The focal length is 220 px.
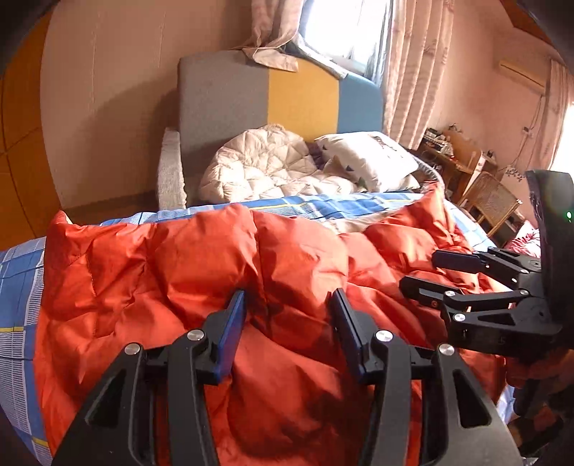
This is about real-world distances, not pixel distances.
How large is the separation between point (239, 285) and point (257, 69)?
3.152 ft

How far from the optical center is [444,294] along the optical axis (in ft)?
0.39

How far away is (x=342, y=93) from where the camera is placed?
0.93 meters

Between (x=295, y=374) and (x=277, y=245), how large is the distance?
2.67 inches

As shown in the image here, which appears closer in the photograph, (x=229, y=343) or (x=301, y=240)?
(x=229, y=343)

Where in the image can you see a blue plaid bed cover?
(21, 293)

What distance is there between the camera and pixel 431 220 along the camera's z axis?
0.22m

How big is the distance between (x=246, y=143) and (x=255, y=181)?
0.526 feet

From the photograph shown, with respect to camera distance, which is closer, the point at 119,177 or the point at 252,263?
the point at 252,263

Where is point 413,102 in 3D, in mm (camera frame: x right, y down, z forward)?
(904, -978, 1153)

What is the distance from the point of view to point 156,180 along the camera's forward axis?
44.8 centimetres

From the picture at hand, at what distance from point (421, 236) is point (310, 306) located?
0.594ft

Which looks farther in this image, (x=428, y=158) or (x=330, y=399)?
(x=428, y=158)

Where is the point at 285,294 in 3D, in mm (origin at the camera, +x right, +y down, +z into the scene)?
(0, 27, 107)

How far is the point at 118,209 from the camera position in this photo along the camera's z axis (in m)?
1.05

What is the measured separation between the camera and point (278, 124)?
875mm

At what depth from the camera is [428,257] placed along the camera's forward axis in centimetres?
19.8

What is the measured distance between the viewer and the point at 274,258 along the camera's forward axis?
0.12 metres

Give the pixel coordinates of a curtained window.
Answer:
(344, 28)

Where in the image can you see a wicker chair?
[492, 200]
